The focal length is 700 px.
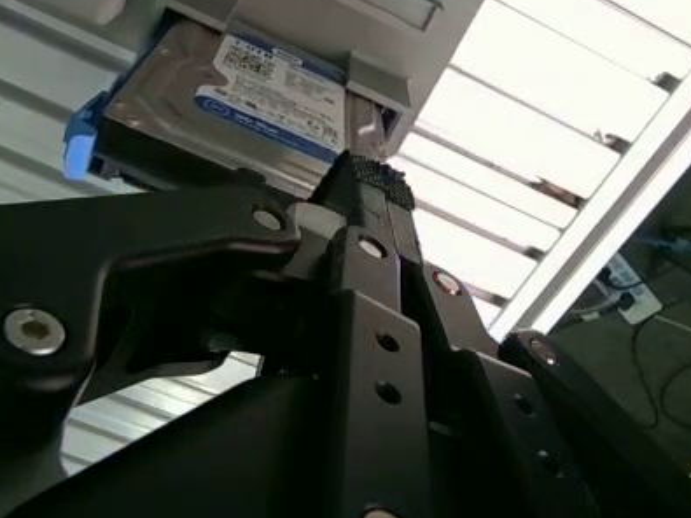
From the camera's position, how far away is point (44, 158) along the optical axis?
39.1 centimetres

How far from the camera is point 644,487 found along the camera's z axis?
97mm

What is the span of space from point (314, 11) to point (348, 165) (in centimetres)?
20.2

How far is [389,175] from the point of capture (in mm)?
163

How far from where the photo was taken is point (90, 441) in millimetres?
521

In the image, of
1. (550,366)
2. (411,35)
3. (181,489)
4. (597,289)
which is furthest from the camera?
(597,289)

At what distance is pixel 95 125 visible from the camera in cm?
21.1

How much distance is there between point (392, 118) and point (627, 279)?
1.217 meters

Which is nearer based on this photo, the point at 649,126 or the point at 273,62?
the point at 273,62

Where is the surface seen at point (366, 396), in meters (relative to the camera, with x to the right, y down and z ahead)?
(0.002, 0.016, 0.081)

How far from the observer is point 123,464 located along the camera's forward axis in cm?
6.8

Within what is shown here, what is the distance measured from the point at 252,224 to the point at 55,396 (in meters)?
0.046

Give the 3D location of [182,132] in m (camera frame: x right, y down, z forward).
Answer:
(-0.053, -0.041, 0.222)

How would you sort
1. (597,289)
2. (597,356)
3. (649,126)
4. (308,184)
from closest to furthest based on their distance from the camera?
(308,184), (649,126), (597,289), (597,356)

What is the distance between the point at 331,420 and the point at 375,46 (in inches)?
11.62

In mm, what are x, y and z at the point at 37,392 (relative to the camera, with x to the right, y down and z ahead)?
(-30, 13, 67)

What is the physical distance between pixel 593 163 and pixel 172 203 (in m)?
0.334

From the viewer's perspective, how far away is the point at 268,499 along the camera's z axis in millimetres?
72

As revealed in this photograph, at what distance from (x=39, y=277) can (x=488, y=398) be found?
58 millimetres

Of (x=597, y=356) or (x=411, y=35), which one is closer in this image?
(x=411, y=35)

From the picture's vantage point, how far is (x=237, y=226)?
0.346 feet

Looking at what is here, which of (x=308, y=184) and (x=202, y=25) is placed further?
(x=202, y=25)

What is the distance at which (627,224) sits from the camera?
1.345 feet
